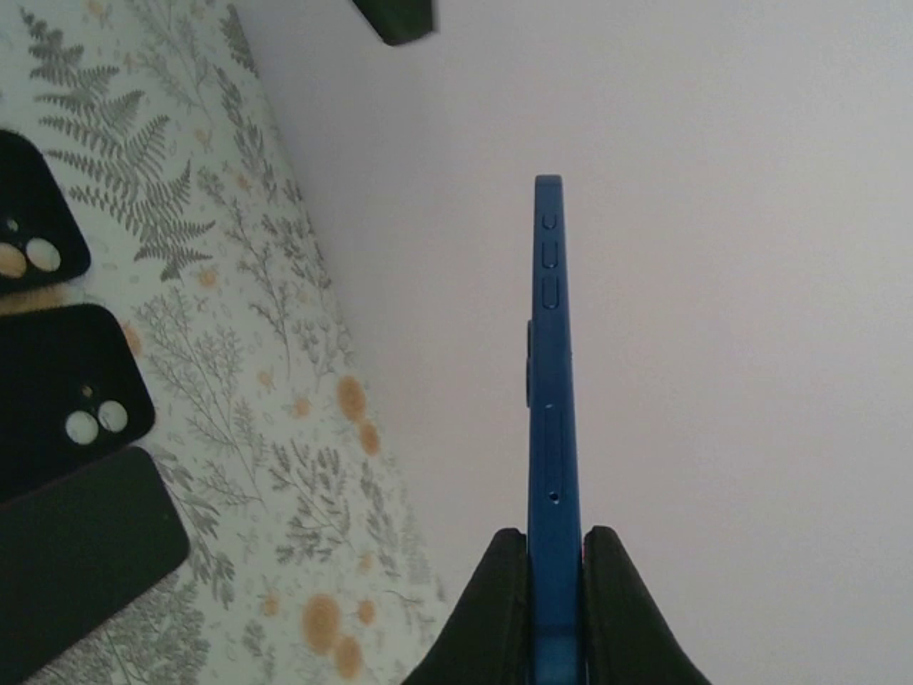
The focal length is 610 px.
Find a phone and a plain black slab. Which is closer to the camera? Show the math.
Phone: at (554, 356), depth ≈ 11.3 cm
Plain black slab: at (56, 555), depth ≈ 27.4 cm
Comparison: 11.3 < 27.4
Closer to the camera: phone
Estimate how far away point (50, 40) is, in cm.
33.9
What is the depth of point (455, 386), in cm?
54.7
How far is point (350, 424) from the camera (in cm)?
52.3
